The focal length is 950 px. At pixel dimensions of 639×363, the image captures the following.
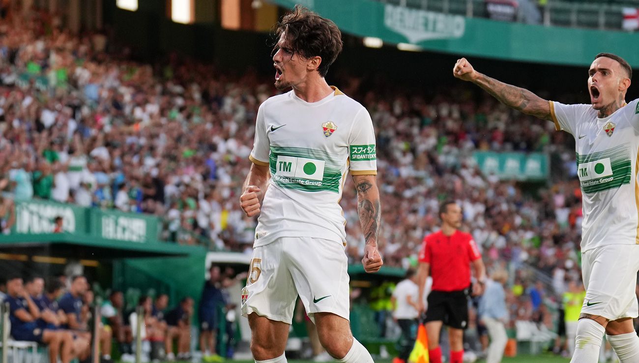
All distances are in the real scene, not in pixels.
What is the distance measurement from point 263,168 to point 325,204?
646 mm

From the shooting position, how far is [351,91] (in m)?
34.1

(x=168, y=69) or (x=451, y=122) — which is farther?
(x=451, y=122)

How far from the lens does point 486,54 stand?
1265 inches

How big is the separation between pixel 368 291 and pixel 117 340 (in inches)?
345

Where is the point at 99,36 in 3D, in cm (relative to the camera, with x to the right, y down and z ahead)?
(-596, -392, 2562)

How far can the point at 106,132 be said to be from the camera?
779 inches

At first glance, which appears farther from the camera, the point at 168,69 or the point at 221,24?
the point at 221,24

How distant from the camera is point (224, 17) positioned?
33.4 meters

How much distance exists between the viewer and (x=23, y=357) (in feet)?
38.8

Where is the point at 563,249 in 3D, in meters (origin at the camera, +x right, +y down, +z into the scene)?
(7.52, 2.10, 29.20)

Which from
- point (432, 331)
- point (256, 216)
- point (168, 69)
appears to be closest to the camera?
point (432, 331)

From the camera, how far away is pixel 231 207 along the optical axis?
21203 millimetres

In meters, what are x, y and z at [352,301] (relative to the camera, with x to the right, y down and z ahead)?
(0.78, 2.81, 22.17)

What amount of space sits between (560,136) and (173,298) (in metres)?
21.3

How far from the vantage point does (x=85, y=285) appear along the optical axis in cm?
1389

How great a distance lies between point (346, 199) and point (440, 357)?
14.1 m

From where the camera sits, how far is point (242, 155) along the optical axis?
23.6 meters

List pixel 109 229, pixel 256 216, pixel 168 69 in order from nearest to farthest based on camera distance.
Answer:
pixel 109 229 → pixel 256 216 → pixel 168 69

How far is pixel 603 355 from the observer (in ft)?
64.0

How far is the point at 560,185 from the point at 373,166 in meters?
30.1

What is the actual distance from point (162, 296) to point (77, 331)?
14.1 ft

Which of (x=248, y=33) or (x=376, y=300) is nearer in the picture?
(x=376, y=300)
